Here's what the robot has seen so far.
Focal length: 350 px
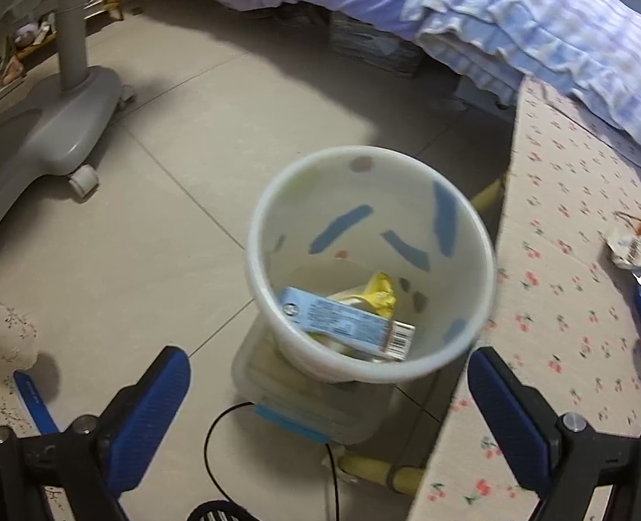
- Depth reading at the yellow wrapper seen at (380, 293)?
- 34.9 centimeters
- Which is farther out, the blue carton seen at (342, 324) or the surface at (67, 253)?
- the surface at (67, 253)
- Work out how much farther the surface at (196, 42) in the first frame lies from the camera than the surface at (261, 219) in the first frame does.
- 65.7 centimeters
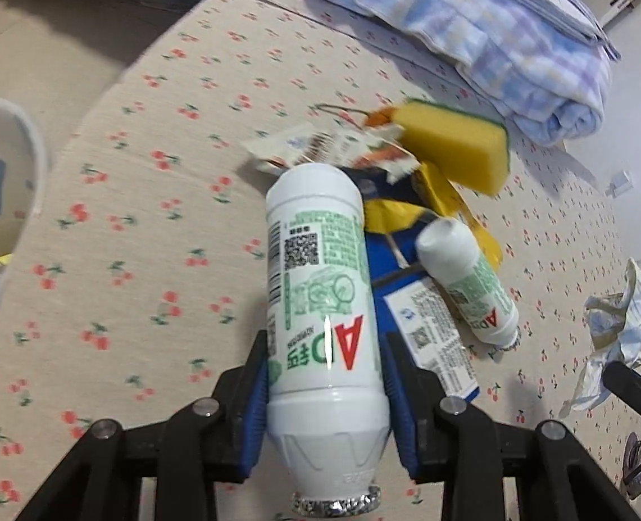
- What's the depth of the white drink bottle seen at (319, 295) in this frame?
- 9.7 centimeters
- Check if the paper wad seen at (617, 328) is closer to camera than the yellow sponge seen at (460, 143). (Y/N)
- Y
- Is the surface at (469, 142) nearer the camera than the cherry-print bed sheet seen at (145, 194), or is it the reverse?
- the cherry-print bed sheet seen at (145, 194)
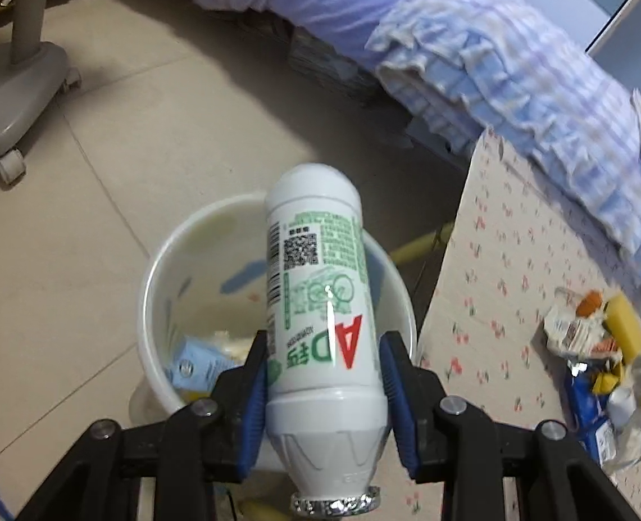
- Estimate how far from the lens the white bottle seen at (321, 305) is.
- 9.3 centimeters
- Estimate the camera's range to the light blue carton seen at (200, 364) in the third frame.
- 23.2 centimeters
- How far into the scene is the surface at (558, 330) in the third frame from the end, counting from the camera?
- 21.3 centimeters
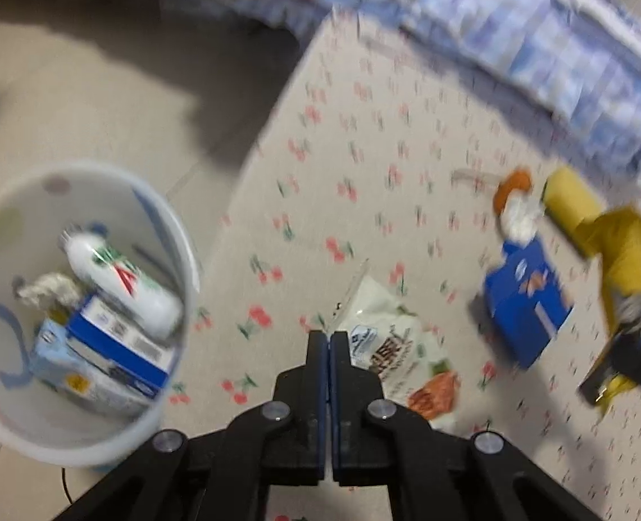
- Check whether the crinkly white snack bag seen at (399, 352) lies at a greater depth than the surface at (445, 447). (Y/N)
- Y
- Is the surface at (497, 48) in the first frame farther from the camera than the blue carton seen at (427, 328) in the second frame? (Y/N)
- Y
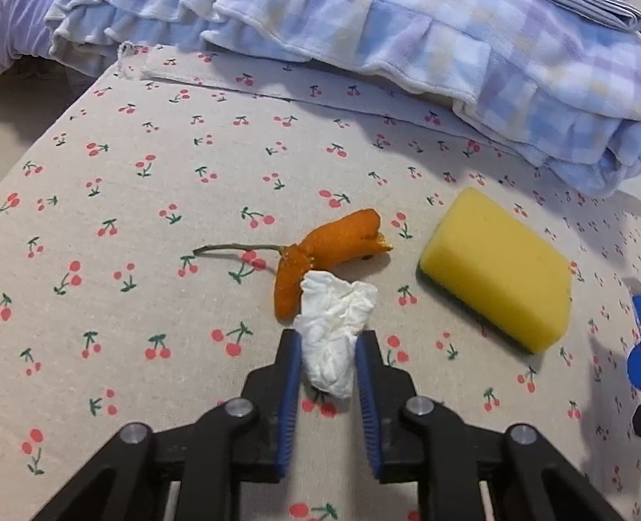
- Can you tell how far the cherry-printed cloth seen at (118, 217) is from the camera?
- 15.1 centimeters
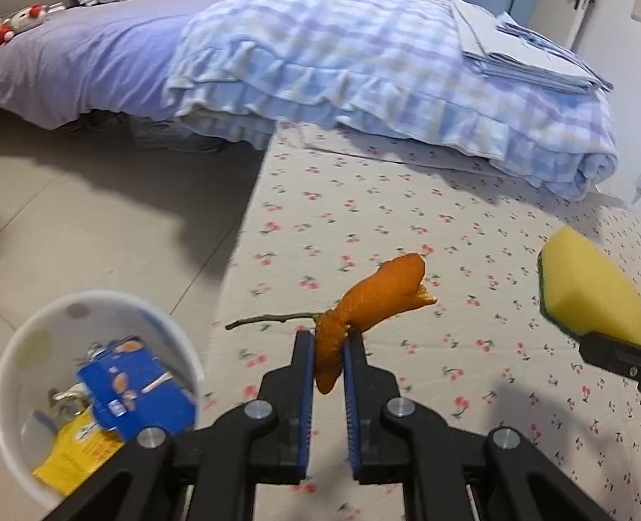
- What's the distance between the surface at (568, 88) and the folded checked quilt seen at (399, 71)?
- 24.9 centimeters
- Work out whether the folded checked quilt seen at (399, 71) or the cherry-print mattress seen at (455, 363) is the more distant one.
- the folded checked quilt
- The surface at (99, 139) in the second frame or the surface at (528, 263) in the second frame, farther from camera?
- the surface at (528, 263) in the second frame
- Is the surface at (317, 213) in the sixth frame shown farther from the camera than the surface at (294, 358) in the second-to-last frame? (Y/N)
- Y
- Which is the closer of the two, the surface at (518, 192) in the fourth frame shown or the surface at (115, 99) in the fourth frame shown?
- the surface at (518, 192) in the fourth frame shown
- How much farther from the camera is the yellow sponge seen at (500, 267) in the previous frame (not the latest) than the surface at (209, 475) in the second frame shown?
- 8.9 centimeters
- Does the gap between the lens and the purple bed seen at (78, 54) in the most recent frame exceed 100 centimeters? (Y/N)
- N
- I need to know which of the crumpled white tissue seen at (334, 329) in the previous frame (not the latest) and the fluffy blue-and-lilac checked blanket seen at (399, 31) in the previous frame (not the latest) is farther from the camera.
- the fluffy blue-and-lilac checked blanket
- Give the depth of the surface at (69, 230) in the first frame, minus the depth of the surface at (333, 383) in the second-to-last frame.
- 43.1 centimeters
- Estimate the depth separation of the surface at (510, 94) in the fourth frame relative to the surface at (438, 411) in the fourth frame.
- 17.9 centimeters
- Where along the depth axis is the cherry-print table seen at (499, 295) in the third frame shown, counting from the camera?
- 27.7 centimeters
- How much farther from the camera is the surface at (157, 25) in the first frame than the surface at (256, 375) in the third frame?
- 87.1 centimeters
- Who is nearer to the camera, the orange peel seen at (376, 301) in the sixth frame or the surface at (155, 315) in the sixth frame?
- the orange peel seen at (376, 301) in the sixth frame
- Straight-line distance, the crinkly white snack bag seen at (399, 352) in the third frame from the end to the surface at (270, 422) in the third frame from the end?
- 9.3 centimeters
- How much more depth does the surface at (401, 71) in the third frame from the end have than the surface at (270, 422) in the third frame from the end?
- 23.3 centimeters
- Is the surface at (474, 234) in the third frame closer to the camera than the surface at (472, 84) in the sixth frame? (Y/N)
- Y
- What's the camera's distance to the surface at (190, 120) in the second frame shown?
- 20.8 centimeters
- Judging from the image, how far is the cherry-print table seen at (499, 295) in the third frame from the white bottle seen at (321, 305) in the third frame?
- 24.4 centimeters
